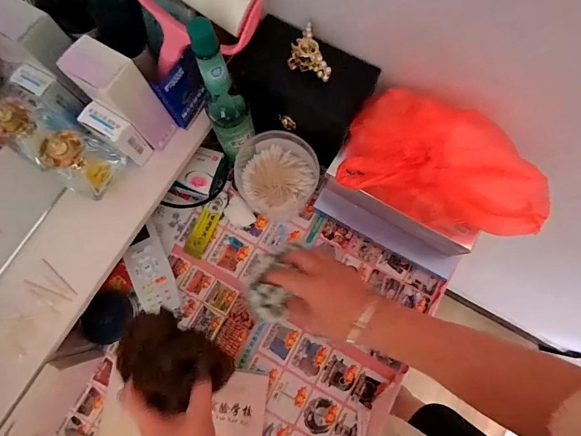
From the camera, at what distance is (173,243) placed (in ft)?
1.515

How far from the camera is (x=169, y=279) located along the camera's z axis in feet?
1.414

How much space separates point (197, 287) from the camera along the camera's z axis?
0.448 metres

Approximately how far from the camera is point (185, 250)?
0.460m

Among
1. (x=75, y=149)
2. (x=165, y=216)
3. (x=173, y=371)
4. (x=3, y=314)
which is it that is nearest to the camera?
(x=173, y=371)

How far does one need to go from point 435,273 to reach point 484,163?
19.1 cm

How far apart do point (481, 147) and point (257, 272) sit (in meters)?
0.261

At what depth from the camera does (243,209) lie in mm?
462

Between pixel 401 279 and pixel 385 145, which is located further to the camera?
pixel 401 279

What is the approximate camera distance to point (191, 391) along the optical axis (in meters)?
0.302

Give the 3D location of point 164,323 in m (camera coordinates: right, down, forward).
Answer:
(-0.117, 0.098, 0.303)

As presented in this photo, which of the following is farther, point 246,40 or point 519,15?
point 519,15

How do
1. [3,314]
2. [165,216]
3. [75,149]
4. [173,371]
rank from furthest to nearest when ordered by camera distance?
1. [165,216]
2. [3,314]
3. [75,149]
4. [173,371]

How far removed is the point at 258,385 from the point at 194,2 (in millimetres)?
425

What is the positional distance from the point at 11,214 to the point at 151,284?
178 millimetres

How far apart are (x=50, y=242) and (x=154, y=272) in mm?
120

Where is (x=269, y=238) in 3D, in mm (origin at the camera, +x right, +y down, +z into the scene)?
(-29, 29, 460)

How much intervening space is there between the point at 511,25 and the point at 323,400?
483mm

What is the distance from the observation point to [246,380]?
41.3cm

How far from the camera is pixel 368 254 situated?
0.454 m

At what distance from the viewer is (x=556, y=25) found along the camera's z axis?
12.14 inches

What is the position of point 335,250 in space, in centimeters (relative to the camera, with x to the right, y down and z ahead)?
(6.3, 4.5, 45.8)

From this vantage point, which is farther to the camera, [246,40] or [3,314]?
[3,314]
